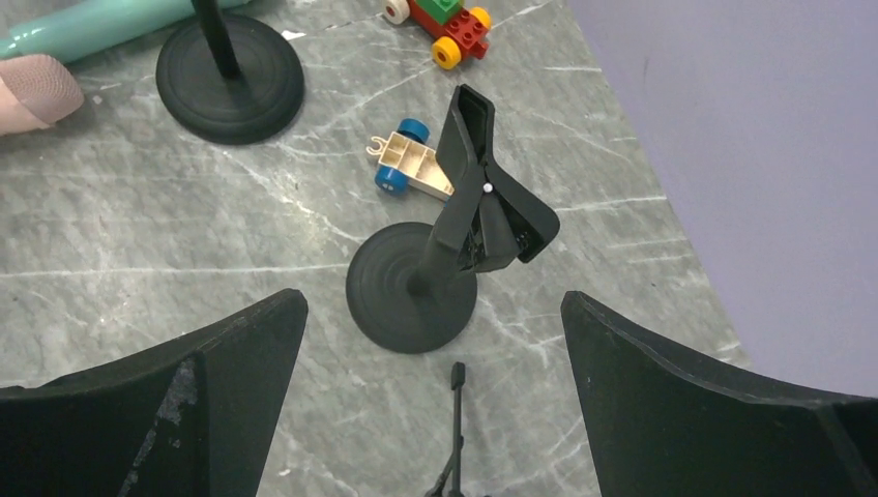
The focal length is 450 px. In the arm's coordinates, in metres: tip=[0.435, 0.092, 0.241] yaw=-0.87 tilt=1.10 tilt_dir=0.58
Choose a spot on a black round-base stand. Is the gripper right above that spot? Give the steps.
Black round-base stand: at (407, 321)
Going straight down, the gripper lands at: (380, 327)
Gap right in the picture ≈ 0.021 m
Gap up in the picture ≈ 0.005 m
Picture right, in the arm's axes = (cos(yaw), sin(yaw)) = (cos(-0.87), sin(-0.87)) = (0.645, -0.764)
Picture up, in the arm's axes = (-sin(yaw), cos(yaw)) = (0.764, 0.645)
Move = gap right × picture right + gap up × picture up = 0.021 × (0.645, -0.764) + 0.005 × (0.764, 0.645) = (0.017, -0.013) m
Target = tip + move = (0.435, 0.092) + (0.017, -0.013) = (0.452, 0.079) m
Length of the move = √(0.017² + (-0.013)²) = 0.021 m
Lined up (within 0.02 m)? 0.021 ≥ 0.02, so no
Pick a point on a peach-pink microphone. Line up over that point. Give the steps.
Peach-pink microphone: at (40, 93)
Going straight down, the gripper lands at: (380, 327)
Gap right in the picture ≈ -0.245 m
Gap up in the picture ≈ 0.158 m
Picture right, in the arm's axes = (cos(yaw), sin(yaw)) = (cos(-0.87), sin(-0.87)) = (0.645, -0.764)
Picture up, in the arm's axes = (-sin(yaw), cos(yaw)) = (0.764, 0.645)
Move = gap right × picture right + gap up × picture up = -0.245 × (0.645, -0.764) + 0.158 × (0.764, 0.645) = (-0.037, 0.289) m
Target = tip + move = (0.435, 0.092) + (-0.037, 0.289) = (0.398, 0.381) m
Length of the move = √((-0.037)² + 0.289²) = 0.291 m
Lined up before moving (within 0.02 m)? 0.291 ≥ 0.02, so no
